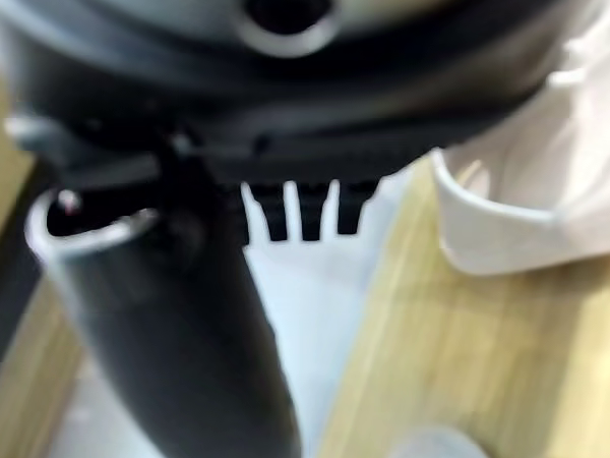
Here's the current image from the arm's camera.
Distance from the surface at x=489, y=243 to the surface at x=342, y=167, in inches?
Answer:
Approximately 5.1 in.
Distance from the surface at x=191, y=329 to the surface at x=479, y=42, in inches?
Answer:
Approximately 2.5 in.
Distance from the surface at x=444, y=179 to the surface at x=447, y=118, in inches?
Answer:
Approximately 4.4 in.
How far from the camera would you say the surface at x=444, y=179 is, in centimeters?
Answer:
It's about 15.3 cm away.
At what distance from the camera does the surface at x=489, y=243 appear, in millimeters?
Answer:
Depth: 155 mm.
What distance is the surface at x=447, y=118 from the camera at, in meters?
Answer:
That's 0.052 m.
